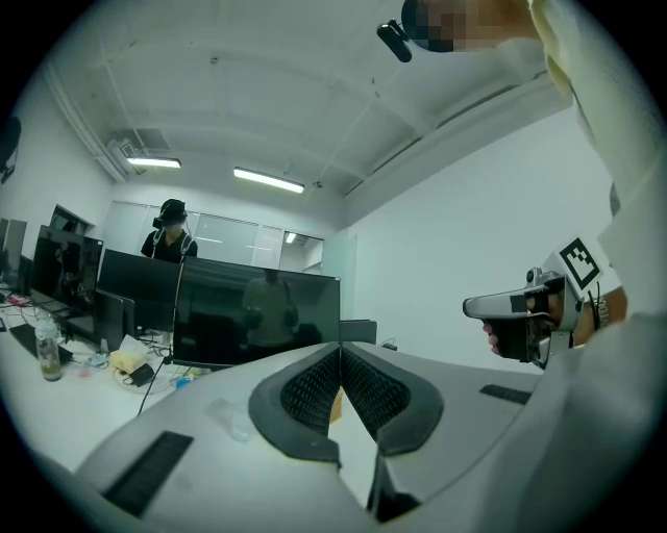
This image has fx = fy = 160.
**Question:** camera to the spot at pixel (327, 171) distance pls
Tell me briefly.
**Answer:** Somewhere near 3.08 metres.

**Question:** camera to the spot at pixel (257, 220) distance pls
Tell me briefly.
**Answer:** Somewhere near 2.79 metres.

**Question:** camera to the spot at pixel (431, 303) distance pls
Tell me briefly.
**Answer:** Somewhere near 1.38 metres.

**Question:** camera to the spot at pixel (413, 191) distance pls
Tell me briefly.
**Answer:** Somewhere near 1.81 metres.

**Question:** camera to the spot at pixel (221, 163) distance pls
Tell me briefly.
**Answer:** Somewhere near 2.47 metres.

